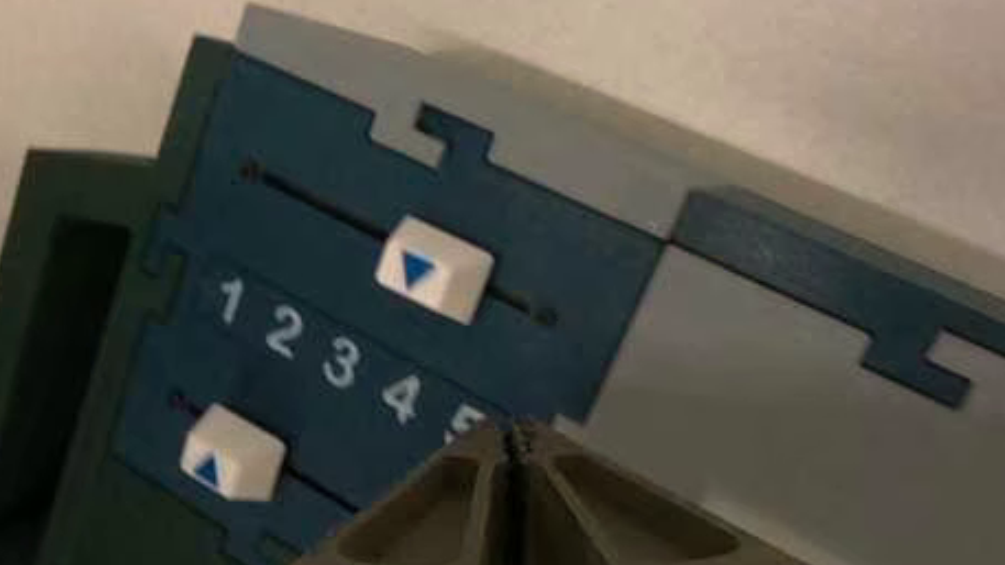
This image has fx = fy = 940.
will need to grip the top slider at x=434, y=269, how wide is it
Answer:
Approximately 2.0 cm.
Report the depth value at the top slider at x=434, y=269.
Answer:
Approximately 16.7 cm.
